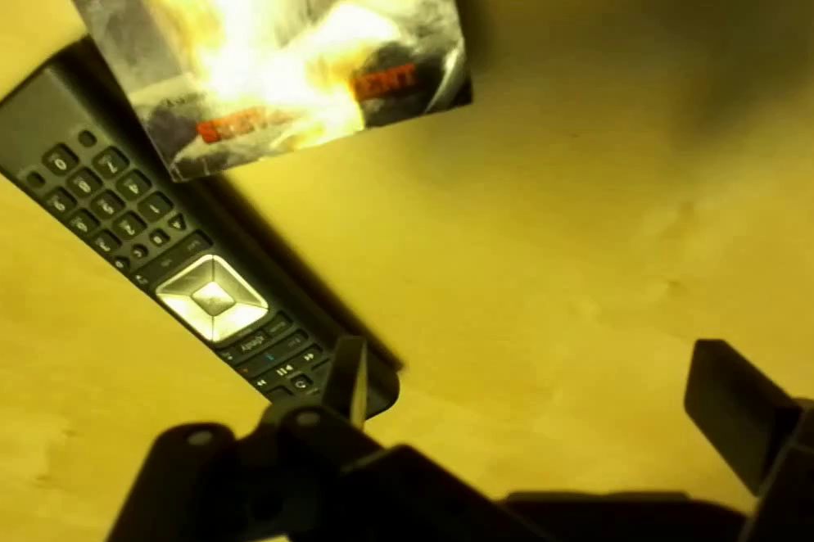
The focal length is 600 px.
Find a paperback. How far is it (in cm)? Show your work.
Location: (282, 91)
Edges: (122, 89), (459, 89)
Apparent size = 459 - 122 = 337 px
True size ≈ 10.2 cm
Distance from the camera = focal length * true size / apparent size = 600 * 10.2 / 337 = 18.2 cm
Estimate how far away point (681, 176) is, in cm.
23.8
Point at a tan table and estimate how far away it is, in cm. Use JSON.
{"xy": [603, 246], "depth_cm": 25.7}
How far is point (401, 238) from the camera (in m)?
0.251
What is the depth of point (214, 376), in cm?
28.6
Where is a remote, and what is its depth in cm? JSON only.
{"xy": [187, 246], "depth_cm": 21.6}
